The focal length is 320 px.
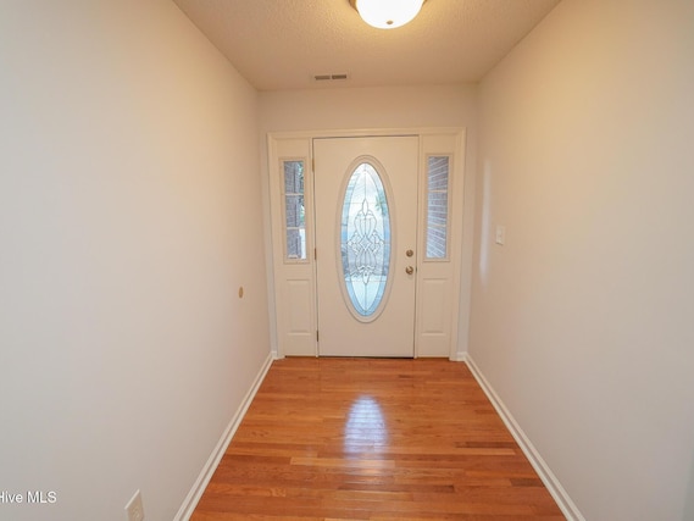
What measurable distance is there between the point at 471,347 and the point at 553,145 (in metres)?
1.82

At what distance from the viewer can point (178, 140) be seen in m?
1.46

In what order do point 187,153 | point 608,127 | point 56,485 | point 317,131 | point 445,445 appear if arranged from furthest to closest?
1. point 317,131
2. point 445,445
3. point 187,153
4. point 608,127
5. point 56,485

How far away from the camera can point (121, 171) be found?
1091 mm

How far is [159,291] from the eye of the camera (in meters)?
1.32

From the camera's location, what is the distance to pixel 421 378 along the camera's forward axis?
8.83 feet

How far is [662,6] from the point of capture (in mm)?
1050

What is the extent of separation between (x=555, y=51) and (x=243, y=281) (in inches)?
88.4

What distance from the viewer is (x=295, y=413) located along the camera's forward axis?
2.25 meters

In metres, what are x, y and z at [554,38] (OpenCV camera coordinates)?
(1.01, -1.09, 1.61)

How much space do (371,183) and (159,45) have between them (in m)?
1.80

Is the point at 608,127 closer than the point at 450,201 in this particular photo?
Yes

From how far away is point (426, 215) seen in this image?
9.26 feet

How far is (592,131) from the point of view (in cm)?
136

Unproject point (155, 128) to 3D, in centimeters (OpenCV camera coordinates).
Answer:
(-79, -54, 129)

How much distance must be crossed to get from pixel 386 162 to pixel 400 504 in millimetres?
2339

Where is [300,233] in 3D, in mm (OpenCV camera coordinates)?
(-423, -241, 2867)

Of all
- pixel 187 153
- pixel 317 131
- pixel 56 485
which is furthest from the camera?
pixel 317 131

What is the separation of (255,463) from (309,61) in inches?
97.9

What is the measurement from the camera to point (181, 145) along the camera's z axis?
1486 mm

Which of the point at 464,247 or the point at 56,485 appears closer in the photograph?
the point at 56,485

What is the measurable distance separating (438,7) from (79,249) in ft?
6.02

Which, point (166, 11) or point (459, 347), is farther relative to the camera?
point (459, 347)
